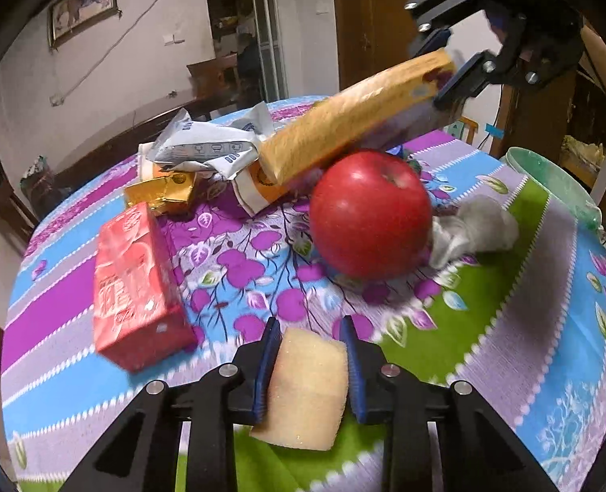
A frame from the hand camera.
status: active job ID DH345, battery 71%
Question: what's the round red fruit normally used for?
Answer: Eating, as a snack or in cooking

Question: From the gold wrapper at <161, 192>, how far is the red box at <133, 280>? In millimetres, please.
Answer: around 130 millimeters

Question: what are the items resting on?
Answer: They're on a table covered with a colorful striped, patterned cloth.

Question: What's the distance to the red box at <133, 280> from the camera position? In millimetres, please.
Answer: around 122 millimeters

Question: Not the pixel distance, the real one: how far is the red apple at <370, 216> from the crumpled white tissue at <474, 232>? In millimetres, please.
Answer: around 96 millimeters

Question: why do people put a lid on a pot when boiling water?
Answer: The lid traps heat, so the water boils faster.

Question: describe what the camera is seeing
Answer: A gripper's jaws are around a pale block-shaped item, with an apple and several wrapped packages nearby and part of another black mechanical arm at the upper right.

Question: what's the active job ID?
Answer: The active job ID is DH345.

